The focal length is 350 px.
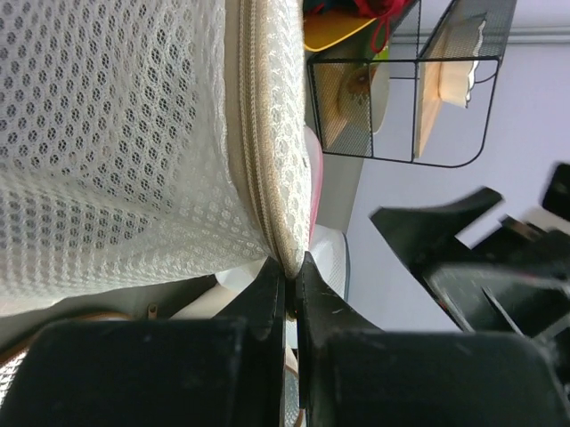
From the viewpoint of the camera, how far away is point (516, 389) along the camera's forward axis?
1.17 inches

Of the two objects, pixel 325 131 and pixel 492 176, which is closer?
pixel 325 131

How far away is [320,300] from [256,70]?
6.9 centimetres

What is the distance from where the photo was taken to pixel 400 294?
0.85 metres

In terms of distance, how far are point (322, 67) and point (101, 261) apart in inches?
17.98

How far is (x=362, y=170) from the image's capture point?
90.6 centimetres

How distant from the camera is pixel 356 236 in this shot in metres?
0.89

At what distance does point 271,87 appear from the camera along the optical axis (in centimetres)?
10.6

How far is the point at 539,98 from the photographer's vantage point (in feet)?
2.46

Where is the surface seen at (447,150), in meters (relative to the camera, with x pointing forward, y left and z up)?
(0.823, -0.376, 0.151)

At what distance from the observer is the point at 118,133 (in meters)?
0.14

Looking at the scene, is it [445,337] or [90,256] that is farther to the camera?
[90,256]

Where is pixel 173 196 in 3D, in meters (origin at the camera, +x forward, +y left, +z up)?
(0.143, 0.048, 0.007)

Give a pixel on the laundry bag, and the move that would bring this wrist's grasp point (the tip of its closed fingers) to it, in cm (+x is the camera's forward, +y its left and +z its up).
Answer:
(134, 133), offset (-1.1, 6.3, 5.1)

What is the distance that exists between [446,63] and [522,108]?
360 millimetres

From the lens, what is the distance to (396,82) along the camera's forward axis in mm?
881

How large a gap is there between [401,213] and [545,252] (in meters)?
0.10

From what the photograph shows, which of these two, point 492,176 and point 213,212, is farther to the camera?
point 492,176
